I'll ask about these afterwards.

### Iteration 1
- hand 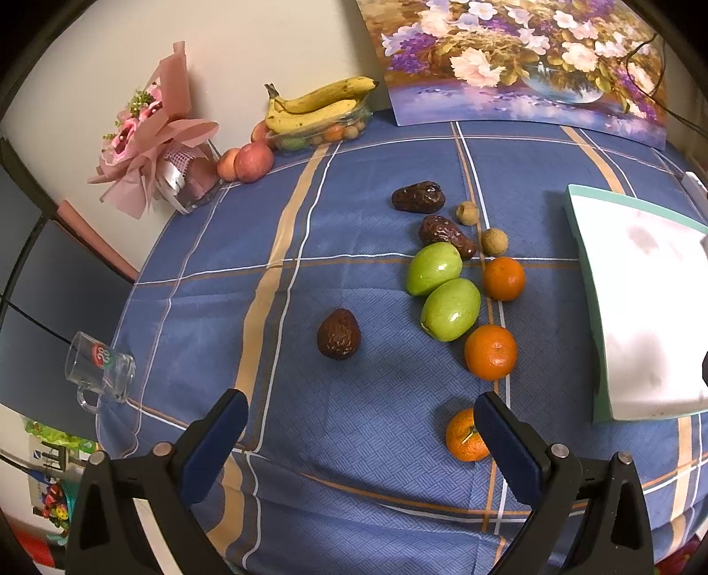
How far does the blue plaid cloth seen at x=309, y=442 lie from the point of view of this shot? 19.7 cm

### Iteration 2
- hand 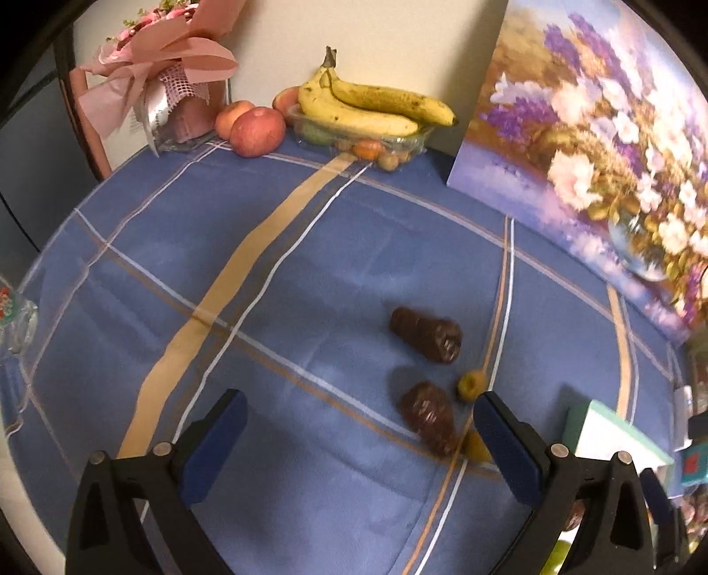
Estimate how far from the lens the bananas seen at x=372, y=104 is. 27.2 cm
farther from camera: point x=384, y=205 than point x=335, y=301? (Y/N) Y
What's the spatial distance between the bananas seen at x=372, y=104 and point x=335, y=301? 26.4 cm
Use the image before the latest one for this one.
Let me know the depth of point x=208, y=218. 42.6 cm
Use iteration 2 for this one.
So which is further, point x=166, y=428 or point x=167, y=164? point x=167, y=164
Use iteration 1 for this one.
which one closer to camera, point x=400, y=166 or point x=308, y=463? point x=308, y=463
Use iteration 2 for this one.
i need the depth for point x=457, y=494 15.4 cm
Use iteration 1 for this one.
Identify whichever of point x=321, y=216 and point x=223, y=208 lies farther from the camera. point x=223, y=208
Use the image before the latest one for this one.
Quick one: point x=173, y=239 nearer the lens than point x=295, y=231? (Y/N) N
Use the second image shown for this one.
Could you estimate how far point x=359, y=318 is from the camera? 20.9 cm
